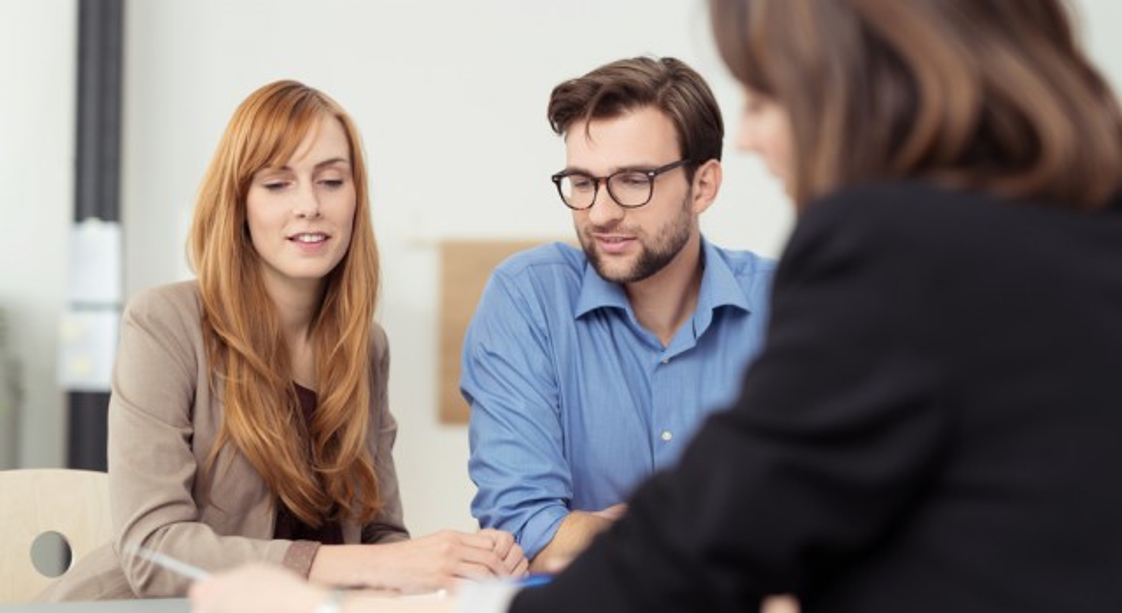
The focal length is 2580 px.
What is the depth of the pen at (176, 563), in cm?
259.8
